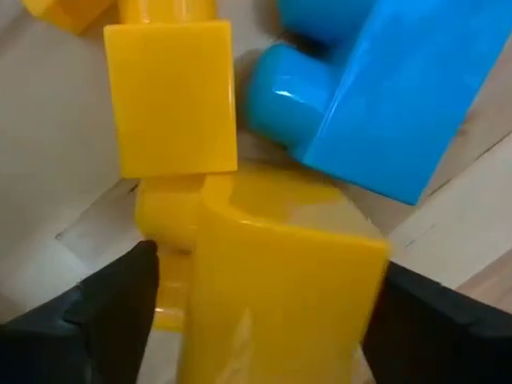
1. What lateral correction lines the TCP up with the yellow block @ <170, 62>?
2.2 cm to the left, more or less.
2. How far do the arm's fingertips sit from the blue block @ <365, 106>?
Close to 5.5 cm.
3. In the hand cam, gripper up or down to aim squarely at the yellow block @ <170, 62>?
Head up to aim at the yellow block @ <170, 62>.
